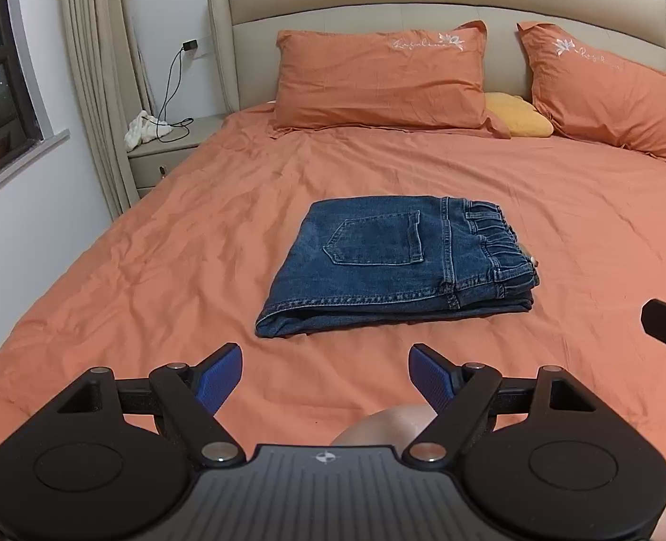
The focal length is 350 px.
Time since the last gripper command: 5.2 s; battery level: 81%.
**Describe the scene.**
A bed with orange bedding has a folded piece of blue denim clothing lying on it. Matching pillows and a yellow cushion rest near the padded headboard, and a nightstand with a black cable stands in the corner by a curtain. A black gripper with two open fingers is in the foreground.

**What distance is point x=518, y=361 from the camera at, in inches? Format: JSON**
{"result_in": 14.3}

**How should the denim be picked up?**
Support it from underneath, keeping it folded.

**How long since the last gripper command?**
The last gripper command was 5.2 s ago.

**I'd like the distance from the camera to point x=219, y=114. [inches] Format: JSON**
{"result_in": 57.7}

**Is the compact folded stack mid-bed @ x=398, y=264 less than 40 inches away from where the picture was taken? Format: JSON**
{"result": true}

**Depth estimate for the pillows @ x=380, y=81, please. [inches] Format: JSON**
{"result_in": 35.9}

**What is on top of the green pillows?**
The pillows are orange, not green, and they have white lettering and a floral design on them.

